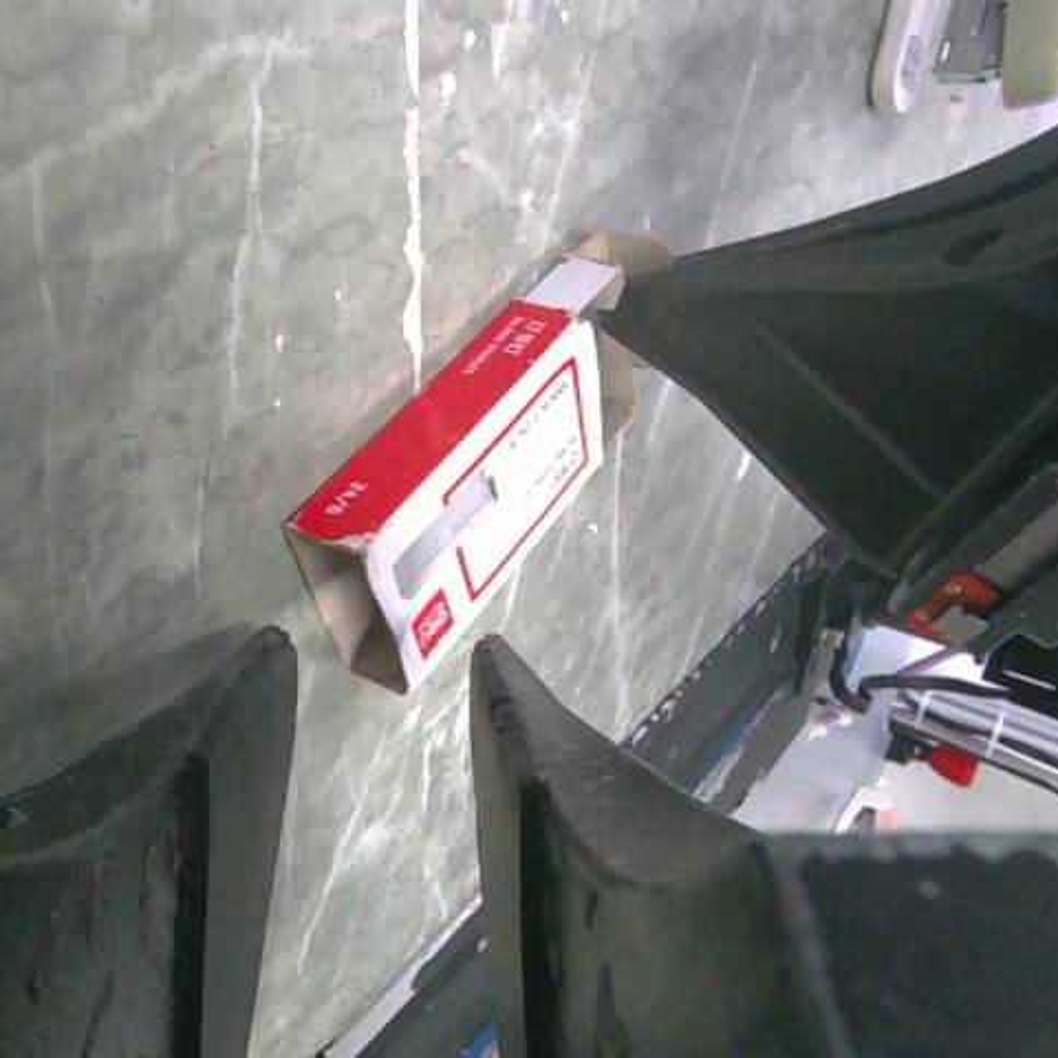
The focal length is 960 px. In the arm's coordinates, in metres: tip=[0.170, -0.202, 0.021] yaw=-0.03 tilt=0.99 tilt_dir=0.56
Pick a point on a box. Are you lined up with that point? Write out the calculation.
Box: at (417, 530)
Where the gripper would land if it went straight down: (290, 608)
Offset right in the picture ~ 0.014 m
Offset up in the picture ~ 0.014 m
Picture right, in the arm's axes = (cos(yaw), sin(yaw)) = (cos(-0.03), sin(-0.03)) = (1.000, -0.030)
Picture up, in the arm's axes = (-sin(yaw), cos(yaw)) = (0.030, 1.000)
Move = offset right * picture right + offset up * picture up = 0.014 * (1.000, -0.030) + 0.014 * (0.030, 1.000) = (0.014, 0.014) m
Goal = tip + move = (0.170, -0.202) + (0.014, 0.014) = (0.184, -0.188) m
Distance to move = sqrt(0.014**2 + 0.014**2) = 0.01980 m
Lined up (within 0.02 m)? 0.01980 < 0.02, so yes
